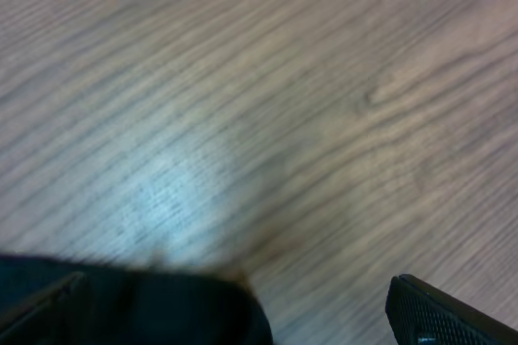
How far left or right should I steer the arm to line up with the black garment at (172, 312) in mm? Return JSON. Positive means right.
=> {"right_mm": -33}
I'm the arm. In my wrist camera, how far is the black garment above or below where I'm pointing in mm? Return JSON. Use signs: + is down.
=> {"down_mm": 52}
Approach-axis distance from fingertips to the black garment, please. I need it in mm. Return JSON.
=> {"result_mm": 38}
